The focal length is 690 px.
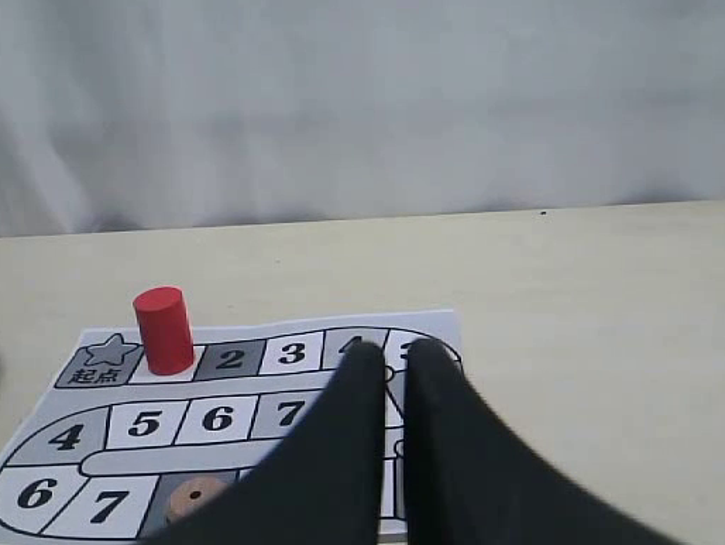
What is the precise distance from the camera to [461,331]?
530 millimetres

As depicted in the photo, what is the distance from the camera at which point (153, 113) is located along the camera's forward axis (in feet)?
2.271

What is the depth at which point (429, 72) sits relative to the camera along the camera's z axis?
2.158ft

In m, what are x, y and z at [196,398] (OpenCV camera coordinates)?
(-0.113, 0.086, 0.483)

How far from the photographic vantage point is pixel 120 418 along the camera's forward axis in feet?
1.551

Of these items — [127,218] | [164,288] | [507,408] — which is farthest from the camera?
[127,218]

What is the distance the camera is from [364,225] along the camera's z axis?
0.719 meters

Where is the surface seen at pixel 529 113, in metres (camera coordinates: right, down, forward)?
(0.164, -0.156, 0.674)

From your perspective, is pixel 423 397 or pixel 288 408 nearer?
pixel 423 397

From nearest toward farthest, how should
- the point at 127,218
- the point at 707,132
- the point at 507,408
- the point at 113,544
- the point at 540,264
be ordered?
1. the point at 113,544
2. the point at 507,408
3. the point at 540,264
4. the point at 707,132
5. the point at 127,218

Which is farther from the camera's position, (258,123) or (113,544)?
(258,123)

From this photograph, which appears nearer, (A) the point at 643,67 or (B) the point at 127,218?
(A) the point at 643,67

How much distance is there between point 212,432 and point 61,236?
402 mm

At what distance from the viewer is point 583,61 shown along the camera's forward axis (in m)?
0.647

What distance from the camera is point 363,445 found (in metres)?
0.083

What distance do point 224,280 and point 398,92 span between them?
245mm

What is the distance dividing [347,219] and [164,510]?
39.6cm

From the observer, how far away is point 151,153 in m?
0.714

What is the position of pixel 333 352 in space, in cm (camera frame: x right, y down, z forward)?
(-2.1, 5.9, 51.8)

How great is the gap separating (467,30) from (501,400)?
14.06 inches

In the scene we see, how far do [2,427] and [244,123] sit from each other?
35.3cm

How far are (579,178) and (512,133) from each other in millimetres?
86

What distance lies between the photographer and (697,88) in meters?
0.655
